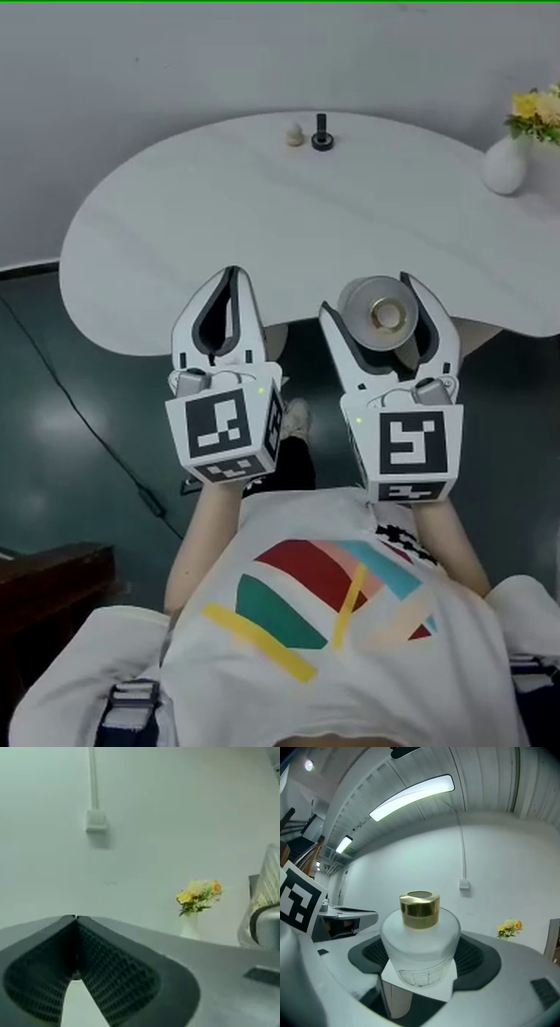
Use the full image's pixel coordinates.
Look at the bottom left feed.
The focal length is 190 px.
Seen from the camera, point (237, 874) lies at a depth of 47.6in.
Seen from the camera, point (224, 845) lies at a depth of 45.5in.
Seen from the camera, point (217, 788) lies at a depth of 46.2in.
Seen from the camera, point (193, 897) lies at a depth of 27.8in.
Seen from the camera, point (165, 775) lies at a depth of 38.2in.
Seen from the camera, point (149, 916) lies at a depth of 35.7in.
